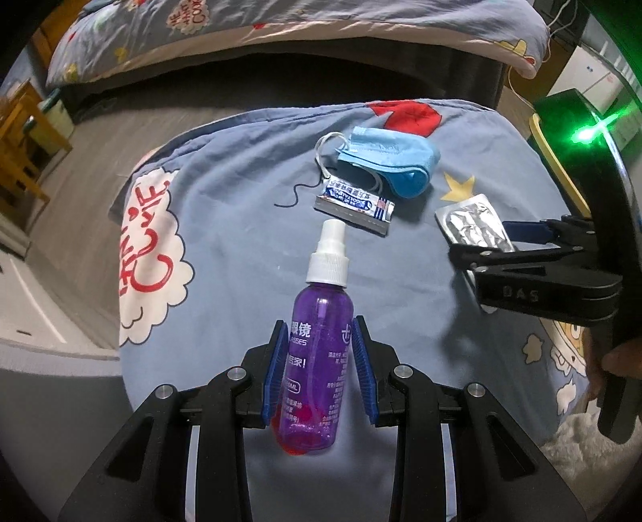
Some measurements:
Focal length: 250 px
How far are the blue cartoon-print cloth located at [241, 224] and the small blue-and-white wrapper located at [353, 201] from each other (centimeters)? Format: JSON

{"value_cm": 8.4}

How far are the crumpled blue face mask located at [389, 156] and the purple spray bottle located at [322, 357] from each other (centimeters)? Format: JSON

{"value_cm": 14.9}

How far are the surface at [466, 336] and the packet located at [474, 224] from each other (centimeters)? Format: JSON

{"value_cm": 9.3}

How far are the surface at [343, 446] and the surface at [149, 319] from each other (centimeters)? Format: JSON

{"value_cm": 15.5}

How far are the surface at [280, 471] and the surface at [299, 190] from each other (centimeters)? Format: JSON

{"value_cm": 20.2}

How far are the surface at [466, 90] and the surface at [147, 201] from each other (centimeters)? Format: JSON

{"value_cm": 61.1}

